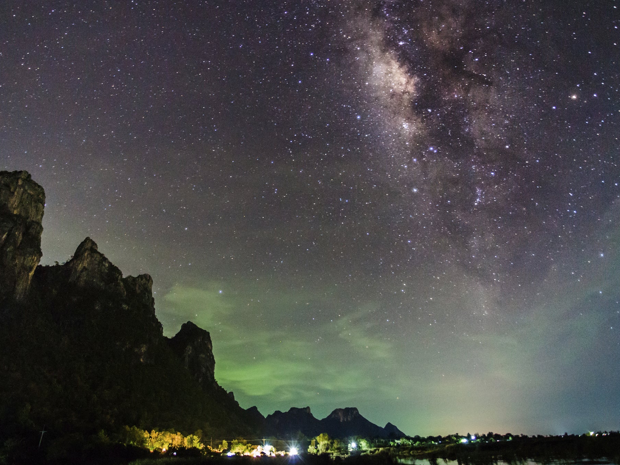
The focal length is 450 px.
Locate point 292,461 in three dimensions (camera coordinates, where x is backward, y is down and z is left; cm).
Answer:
(-6858, 3530, 275)

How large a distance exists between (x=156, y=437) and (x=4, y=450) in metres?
32.7

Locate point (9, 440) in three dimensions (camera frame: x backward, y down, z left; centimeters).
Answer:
(-4975, 2358, 3412)

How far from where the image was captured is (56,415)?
2937 inches

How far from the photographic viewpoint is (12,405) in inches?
2774

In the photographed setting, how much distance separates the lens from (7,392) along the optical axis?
73520 mm

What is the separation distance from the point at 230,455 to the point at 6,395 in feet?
125

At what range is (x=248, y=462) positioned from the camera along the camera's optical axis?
175ft

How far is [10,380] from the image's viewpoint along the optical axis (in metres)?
77.9

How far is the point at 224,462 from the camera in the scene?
52.3 meters

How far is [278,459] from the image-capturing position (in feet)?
232

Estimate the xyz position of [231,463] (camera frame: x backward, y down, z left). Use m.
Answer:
(-51.02, 26.53, 9.06)

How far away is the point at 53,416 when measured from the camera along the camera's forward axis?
72.7 meters

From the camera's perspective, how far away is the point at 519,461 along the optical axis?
258 ft
